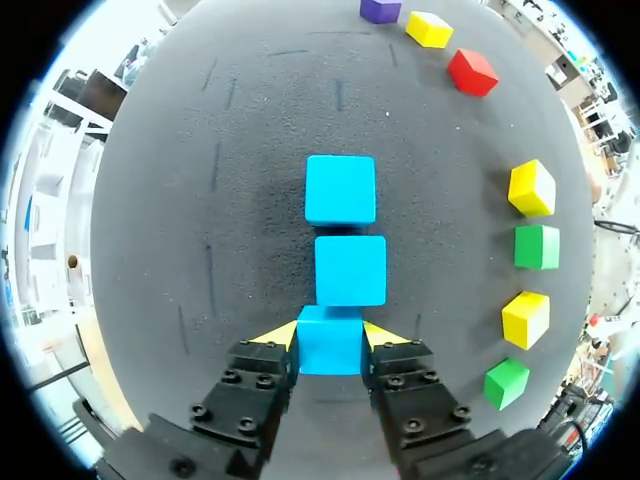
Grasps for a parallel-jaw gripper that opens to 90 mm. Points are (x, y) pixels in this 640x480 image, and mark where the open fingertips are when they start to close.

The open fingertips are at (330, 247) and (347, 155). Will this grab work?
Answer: No

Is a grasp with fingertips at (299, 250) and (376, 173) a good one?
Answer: No

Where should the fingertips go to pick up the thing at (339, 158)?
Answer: [[290, 199], [387, 200]]

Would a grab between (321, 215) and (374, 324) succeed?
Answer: No

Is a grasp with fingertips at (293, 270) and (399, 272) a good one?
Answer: Yes

